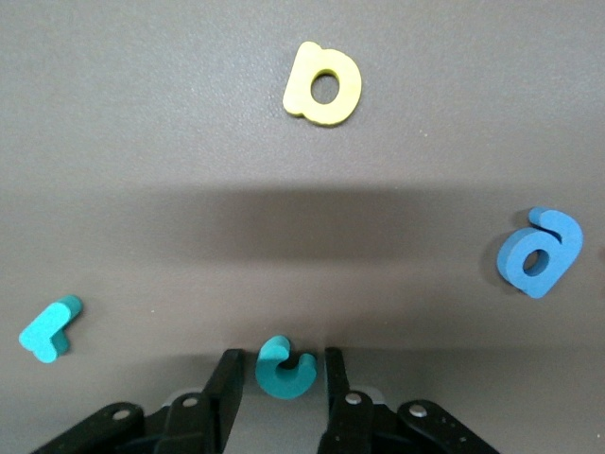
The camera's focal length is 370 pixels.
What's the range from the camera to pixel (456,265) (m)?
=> 0.148 metres.
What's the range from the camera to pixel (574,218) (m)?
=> 0.144 metres.
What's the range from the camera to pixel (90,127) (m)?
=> 0.134 metres.
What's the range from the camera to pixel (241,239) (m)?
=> 0.144 metres.
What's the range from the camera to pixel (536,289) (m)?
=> 0.144 metres.
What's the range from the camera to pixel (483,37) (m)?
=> 0.129 metres.
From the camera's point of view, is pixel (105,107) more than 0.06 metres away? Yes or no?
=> Yes.
